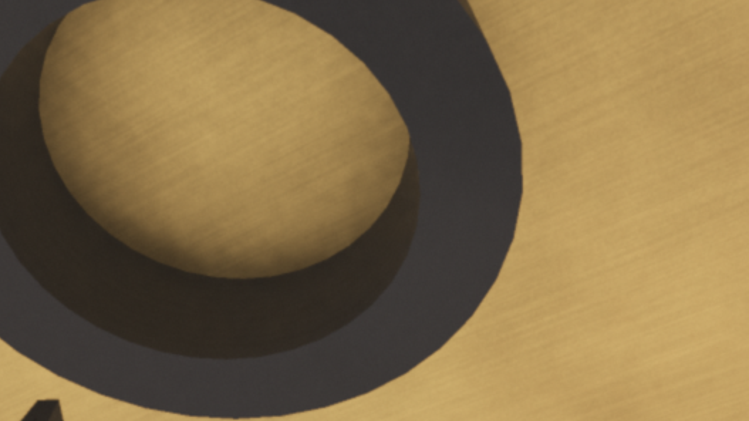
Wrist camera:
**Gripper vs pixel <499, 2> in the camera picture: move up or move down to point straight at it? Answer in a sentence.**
To face pixel <499, 2> head-on, the arm should shift in its camera frame up.

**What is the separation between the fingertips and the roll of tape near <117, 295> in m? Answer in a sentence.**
The gap between the jaw tips and the roll of tape is about 0.075 m.

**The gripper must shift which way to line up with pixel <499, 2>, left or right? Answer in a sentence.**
The side of the gripper that pixel <499, 2> is on is the right.

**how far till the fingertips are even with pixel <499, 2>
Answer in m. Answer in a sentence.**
The forward offset of pixel <499, 2> from the gripper's fingertips along the gripper's pointing direction is 0.051 m.

